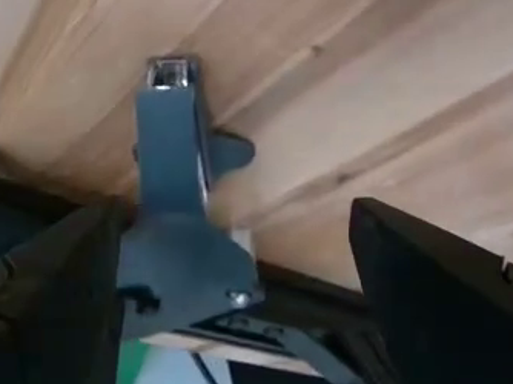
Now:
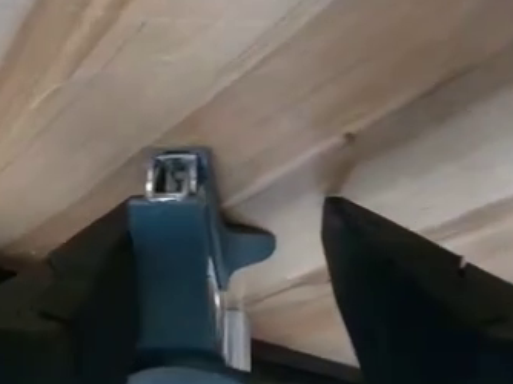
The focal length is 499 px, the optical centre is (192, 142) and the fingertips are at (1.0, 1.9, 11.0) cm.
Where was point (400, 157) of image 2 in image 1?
[363, 65]
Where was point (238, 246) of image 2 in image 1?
[223, 148]
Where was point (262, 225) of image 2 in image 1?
[245, 135]
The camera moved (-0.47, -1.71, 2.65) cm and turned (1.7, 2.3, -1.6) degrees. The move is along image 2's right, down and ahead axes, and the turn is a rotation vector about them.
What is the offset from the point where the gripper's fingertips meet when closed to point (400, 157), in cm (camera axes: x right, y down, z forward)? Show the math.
Match in image 1: (363, 65)
Lens distortion: small
Without the rotation = (363, 65) rotated by (-1.7, -2.3, 1.6) degrees = (342, 85)
Disparity in y = 85 - 157 = -72 px
Pixels from centre = 85 - 142 = -57 px
Depth = (focal length · move down - pixels from centre · move ahead) / disparity = (499 · (-1.71) - (-57) · 2.65) / (-72) = (-853.29 - (-151.05)) / (-72) = -702.24 / (-72) = 9.8 cm
Right of the camera = (x - centre x) · depth / focal length = (400 - 192) · 9.8 / 499 = 4.1 cm
Down from the camera = (y - centre y) · depth / focal length = (157 - 142) · 9.8 / 499 = 0.3 cm
Offset = (right, down, depth) - fingertips = (4.1, 0.3, 9.8) - (1.0, 1.9, 11.0) = (3.1, -1.6, -1.2) cm
Between the fingers? no
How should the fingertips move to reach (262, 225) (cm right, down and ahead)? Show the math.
Match in image 1: (245, 135)
Lens distortion: small
Without the rotation = (245, 135) rotated by (-1.7, -2.3, 1.6) degrees = (225, 151)
Disparity in y = 151 - 225 = -74 px
Pixels from centre = 151 - 142 = 9 px
Depth = (focal length · move down - pixels from centre · move ahead) / disparity = (499 · (-1.71) - 9 · 2.65) / (-74) = (-853.29 - 23.85) / (-74) = -877.14 / (-74) = 11.9 cm
Right of the camera = (x - centre x) · depth / focal length = (262 - 192) · 11.9 / 499 = 1.7 cm
Down from the camera = (y - centre y) · depth / focal length = (225 - 142) · 11.9 / 499 = 2.0 cm
Offset = (right, down, depth) - fingertips = (1.7, 2.0, 11.9) - (1.0, 1.9, 11.0) = (0.7, 0.1, 0.9) cm
Between the fingers? maybe
